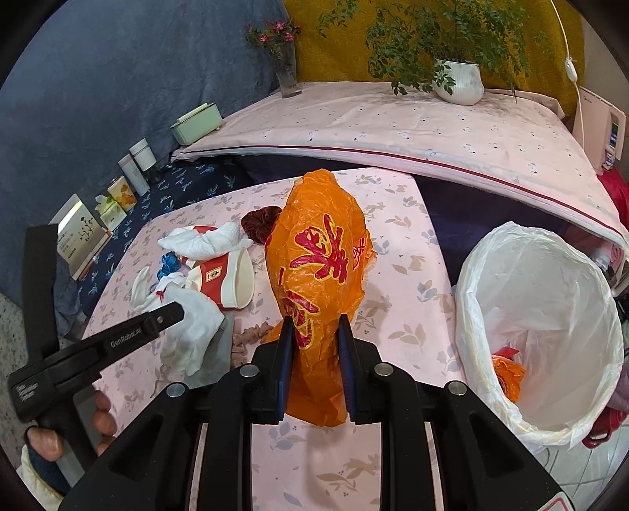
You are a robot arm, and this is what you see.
[INFO] the point at (392, 186)–the point at (190, 186) distance (centimetres): 61.5
[INFO] the point at (223, 306) distance from viewpoint (centimetres): 25.4
[INFO] the point at (190, 186) distance to camera (centimetres): 67.2
[INFO] d(the point at (396, 207), the point at (168, 314)) (centimetres): 30.6
[INFO] more remote of the point at (168, 314) and the point at (396, 207): point at (396, 207)
[INFO] the point at (201, 231) depth estimate (centimetres): 34.3
[INFO] distance from camera to the point at (415, 390) (centimetres): 6.5
